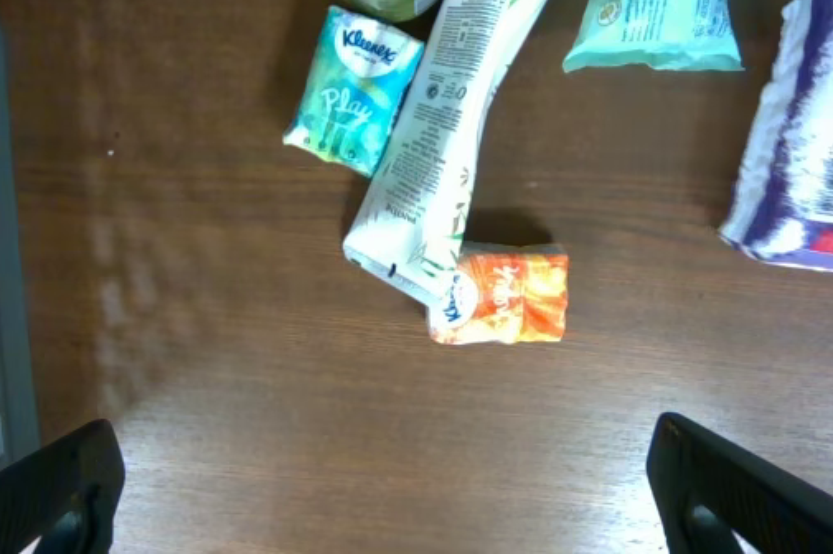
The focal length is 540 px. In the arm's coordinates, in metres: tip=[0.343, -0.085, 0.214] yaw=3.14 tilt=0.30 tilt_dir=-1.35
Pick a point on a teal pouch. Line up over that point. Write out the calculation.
Teal pouch: at (657, 23)
Spot straight below the gripper: (413, 266)
Gap right in the image ≈ 0.111 m
Gap up in the image ≈ 0.117 m
Image right, in the arm's axes = (cos(yaw), sin(yaw)) = (cos(3.14), sin(3.14)) = (-1.000, 0.002)
Image up, in the arm's axes = (-sin(yaw), cos(yaw)) = (-0.002, -1.000)
Move = gap right * image right + gap up * image up = 0.111 * (-1.000, 0.002) + 0.117 * (-0.002, -1.000) = (-0.111, -0.117) m
Target = tip + move = (0.343, -0.085) + (-0.111, -0.117) = (0.232, -0.202) m
Distance to move = sqrt((-0.111)^2 + (-0.117)^2) = 0.161 m
Lined up before moving (within 0.02 m)? 0.161 >= 0.02, so no
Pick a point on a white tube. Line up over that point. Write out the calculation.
White tube: at (408, 230)
Spot straight below the gripper: (413, 266)
Gap right in the image ≈ -0.002 m
Gap up in the image ≈ 0.019 m
Image right, in the arm's axes = (cos(yaw), sin(yaw)) = (cos(3.14), sin(3.14)) = (-1.000, 0.002)
Image up, in the arm's axes = (-sin(yaw), cos(yaw)) = (-0.002, -1.000)
Move = gap right * image right + gap up * image up = -0.002 * (-1.000, 0.002) + 0.019 * (-0.002, -1.000) = (0.002, -0.019) m
Target = tip + move = (0.343, -0.085) + (0.002, -0.019) = (0.345, -0.104) m
Distance to move = sqrt(0.002^2 + (-0.019)^2) = 0.019 m
Lined up before moving (within 0.02 m)? 0.019 < 0.02, so yes
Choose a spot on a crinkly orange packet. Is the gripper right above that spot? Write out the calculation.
Crinkly orange packet: at (503, 305)
Spot straight below the gripper: (413, 266)
Gap right in the image ≈ 0.050 m
Gap up in the image ≈ -0.023 m
Image right, in the arm's axes = (cos(yaw), sin(yaw)) = (cos(3.14), sin(3.14)) = (-1.000, 0.002)
Image up, in the arm's axes = (-sin(yaw), cos(yaw)) = (-0.002, -1.000)
Move = gap right * image right + gap up * image up = 0.050 * (-1.000, 0.002) + (-0.023) * (-0.002, -1.000) = (-0.050, 0.023) m
Target = tip + move = (0.343, -0.085) + (-0.050, 0.023) = (0.293, -0.062) m
Distance to move = sqrt((-0.050)^2 + 0.023^2) = 0.055 m
Lined up (within 0.02 m)? 0.055 >= 0.02, so no
